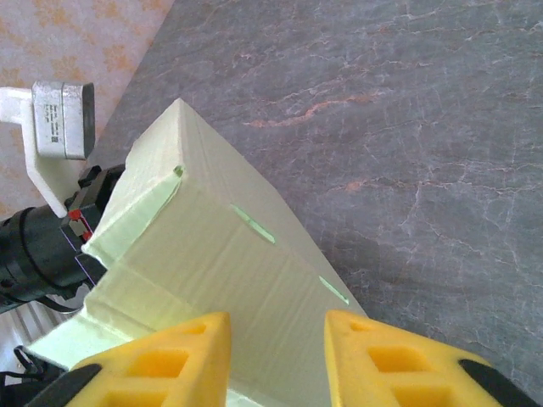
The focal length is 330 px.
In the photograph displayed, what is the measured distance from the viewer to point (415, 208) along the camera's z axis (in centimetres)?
29.2

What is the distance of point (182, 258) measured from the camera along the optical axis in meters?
0.090

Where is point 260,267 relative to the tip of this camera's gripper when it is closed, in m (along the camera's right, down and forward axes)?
(-0.005, -0.015, 0.008)

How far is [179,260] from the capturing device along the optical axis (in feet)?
0.294

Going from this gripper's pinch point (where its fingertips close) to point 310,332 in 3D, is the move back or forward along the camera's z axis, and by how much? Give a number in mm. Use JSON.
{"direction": "forward", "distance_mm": 20}

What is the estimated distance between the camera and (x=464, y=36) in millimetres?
317

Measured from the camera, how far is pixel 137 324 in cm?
8.8

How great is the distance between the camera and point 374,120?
13.41 inches

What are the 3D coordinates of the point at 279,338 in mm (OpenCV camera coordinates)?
(1, 44, 106)

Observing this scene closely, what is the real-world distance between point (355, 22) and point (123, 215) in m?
0.401

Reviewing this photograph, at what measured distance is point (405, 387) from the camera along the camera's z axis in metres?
0.058

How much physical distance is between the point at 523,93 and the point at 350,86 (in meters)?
0.160

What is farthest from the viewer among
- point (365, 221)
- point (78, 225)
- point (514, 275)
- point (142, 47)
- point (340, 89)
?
point (142, 47)

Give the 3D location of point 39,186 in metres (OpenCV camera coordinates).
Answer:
(-0.132, -0.008, 0.184)

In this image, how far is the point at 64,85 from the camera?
6.88 inches

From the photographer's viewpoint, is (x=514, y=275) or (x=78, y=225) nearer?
(x=78, y=225)

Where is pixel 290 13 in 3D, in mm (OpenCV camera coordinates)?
(22, -263, 464)

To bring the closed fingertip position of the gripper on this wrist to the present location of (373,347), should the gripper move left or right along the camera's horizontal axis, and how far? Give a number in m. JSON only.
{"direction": "right", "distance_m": 0.021}

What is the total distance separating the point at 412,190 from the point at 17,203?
68.2 centimetres

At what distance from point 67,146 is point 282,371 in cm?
16.3

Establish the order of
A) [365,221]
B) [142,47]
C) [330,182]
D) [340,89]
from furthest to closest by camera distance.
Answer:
[142,47]
[340,89]
[330,182]
[365,221]

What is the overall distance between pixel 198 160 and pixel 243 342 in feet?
0.191

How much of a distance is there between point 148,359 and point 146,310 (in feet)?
0.064

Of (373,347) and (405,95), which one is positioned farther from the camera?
(405,95)

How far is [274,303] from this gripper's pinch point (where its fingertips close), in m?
0.011

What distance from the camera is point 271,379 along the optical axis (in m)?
0.107
